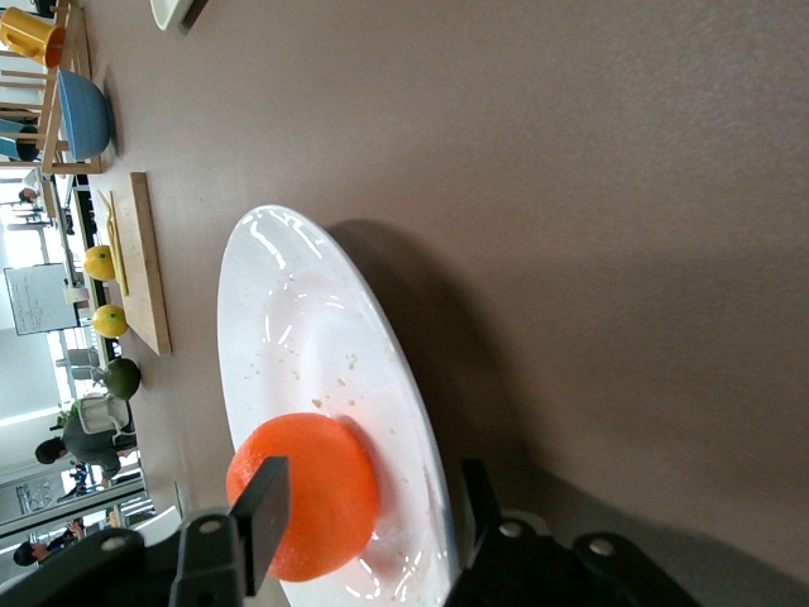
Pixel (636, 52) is 0.0 cm above the table.
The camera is 11.5 cm above the table.
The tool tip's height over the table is 3.8 cm.
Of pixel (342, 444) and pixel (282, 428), pixel (282, 428) is higher.
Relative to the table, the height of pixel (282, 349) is 1.5 cm.
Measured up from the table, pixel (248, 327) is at 2.8 cm.
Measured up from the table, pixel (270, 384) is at 2.0 cm.
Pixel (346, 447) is 2.0 cm above the table.
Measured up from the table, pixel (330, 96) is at 0.0 cm.
